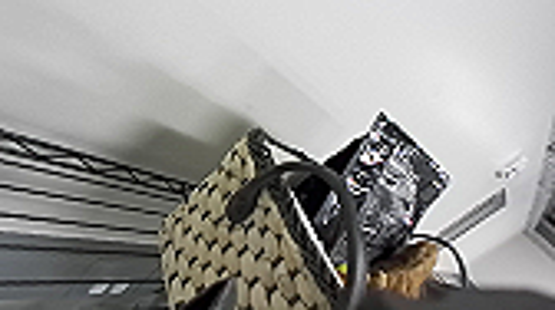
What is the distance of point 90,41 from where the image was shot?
321mm

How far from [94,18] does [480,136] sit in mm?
1062

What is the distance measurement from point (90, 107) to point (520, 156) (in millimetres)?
1571

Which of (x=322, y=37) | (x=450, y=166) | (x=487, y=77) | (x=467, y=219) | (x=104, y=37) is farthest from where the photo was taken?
(x=467, y=219)

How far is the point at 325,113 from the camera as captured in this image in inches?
22.54

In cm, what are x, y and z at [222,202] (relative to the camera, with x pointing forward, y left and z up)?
(28.5, 4.9, -3.8)

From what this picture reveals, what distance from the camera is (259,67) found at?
0.44 metres

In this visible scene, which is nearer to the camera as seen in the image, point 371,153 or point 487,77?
point 371,153

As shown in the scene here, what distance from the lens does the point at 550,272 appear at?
10.354 feet

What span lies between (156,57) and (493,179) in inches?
60.09

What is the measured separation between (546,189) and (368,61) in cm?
207.2

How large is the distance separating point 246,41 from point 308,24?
3.84 inches

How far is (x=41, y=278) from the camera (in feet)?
1.54

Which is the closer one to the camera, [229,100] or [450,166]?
[229,100]

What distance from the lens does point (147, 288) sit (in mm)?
626

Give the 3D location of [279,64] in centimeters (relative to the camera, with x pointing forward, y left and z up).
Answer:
(45.0, -0.8, 15.1)

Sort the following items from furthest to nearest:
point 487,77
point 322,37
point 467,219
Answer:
1. point 467,219
2. point 487,77
3. point 322,37

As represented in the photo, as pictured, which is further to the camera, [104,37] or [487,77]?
[487,77]

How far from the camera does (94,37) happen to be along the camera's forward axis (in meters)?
0.32

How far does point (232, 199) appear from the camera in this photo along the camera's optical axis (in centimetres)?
25.9

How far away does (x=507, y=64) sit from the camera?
715 millimetres

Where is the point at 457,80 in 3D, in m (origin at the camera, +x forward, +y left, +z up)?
(0.677, -0.422, 0.190)

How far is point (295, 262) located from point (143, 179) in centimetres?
33.2
